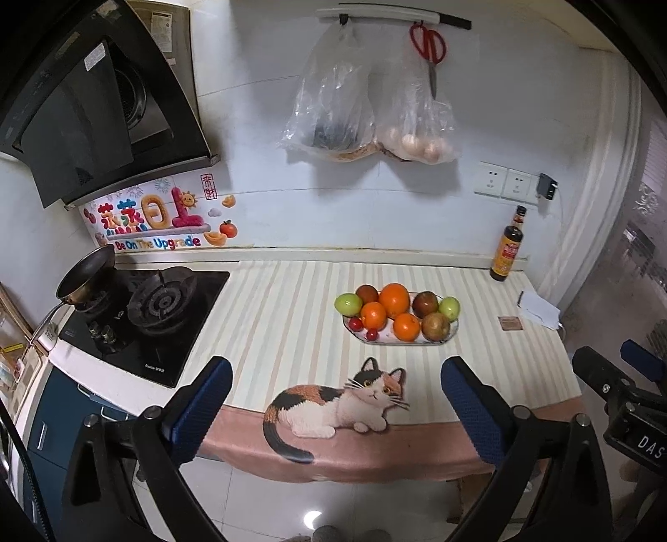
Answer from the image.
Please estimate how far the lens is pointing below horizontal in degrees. 40 deg
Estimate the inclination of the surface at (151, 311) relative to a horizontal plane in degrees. 6 deg
